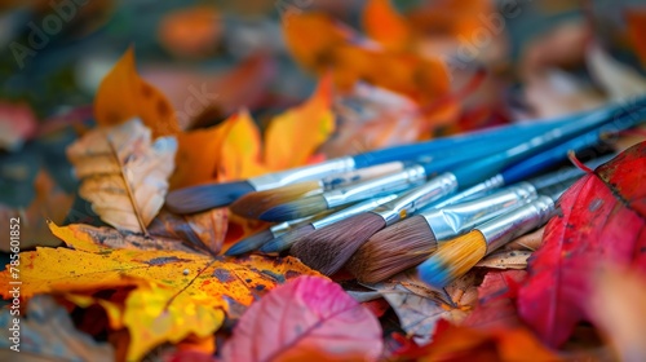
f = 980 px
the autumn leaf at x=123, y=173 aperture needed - 3.7 cm
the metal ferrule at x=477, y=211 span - 3.7 cm
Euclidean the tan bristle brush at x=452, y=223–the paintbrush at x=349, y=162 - 5.2 cm
